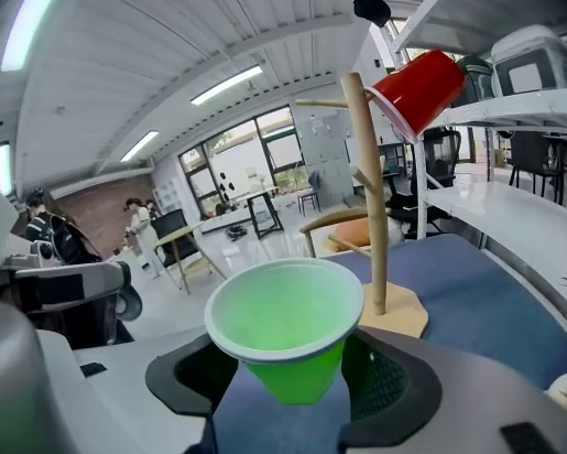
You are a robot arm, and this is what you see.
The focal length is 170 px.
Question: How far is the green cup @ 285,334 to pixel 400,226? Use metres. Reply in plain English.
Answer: roughly 1.44 m

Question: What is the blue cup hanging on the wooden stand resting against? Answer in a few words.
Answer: The hanging cup is red, not blue.

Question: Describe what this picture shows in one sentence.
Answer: A gripper holds a cup near a wooden stand with another cup hanging from it, in a bright room with shelves, tables, chairs and people in the background.

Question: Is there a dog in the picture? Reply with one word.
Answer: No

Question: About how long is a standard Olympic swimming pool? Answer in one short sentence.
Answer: An Olympic swimming pool is 50 metres long.

